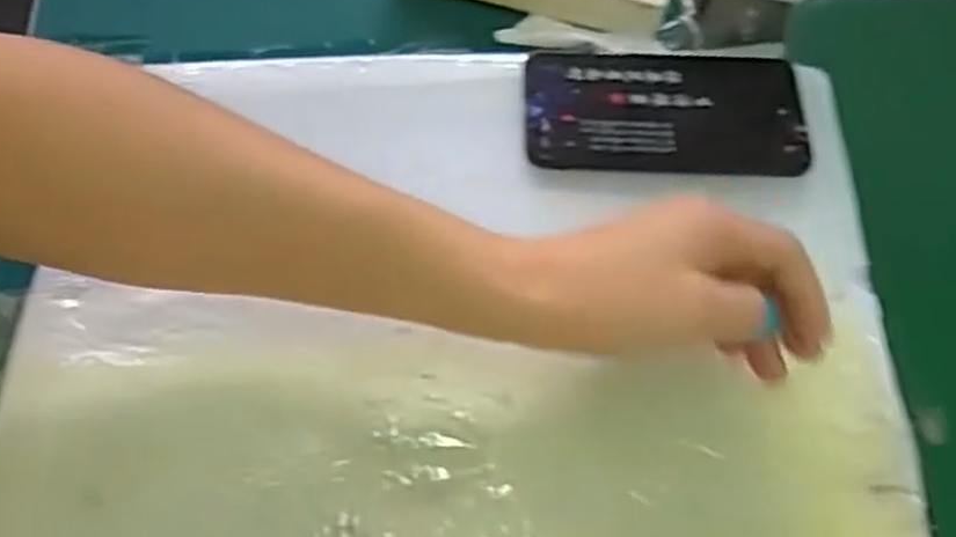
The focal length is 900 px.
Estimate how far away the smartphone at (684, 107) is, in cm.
50.0
